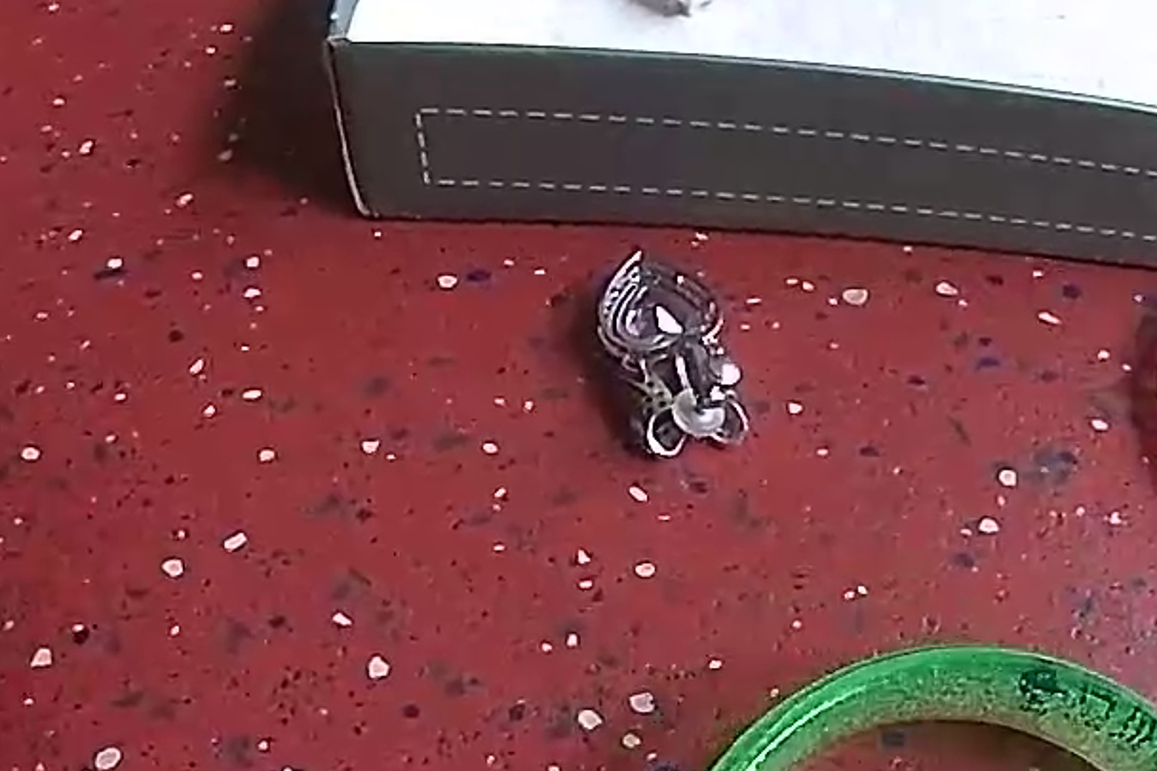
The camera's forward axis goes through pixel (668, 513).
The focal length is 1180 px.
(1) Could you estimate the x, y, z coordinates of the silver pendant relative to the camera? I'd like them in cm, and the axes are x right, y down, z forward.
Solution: (-0.3, -2.6, 16.3)
